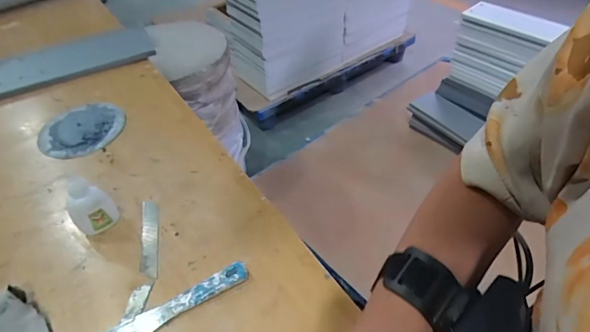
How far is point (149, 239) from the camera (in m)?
0.425
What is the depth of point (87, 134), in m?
0.555
